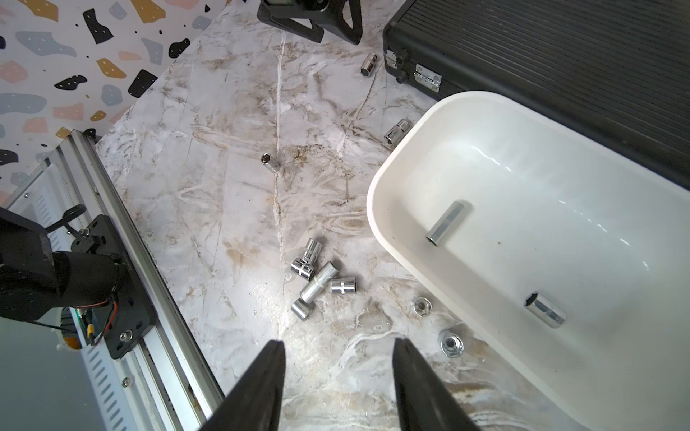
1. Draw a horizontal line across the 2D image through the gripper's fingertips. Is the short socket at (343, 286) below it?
no
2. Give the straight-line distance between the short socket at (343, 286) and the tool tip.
161 mm
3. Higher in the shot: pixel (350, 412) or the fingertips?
the fingertips
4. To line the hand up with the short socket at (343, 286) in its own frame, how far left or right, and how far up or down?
right by 2 mm / down by 90 mm
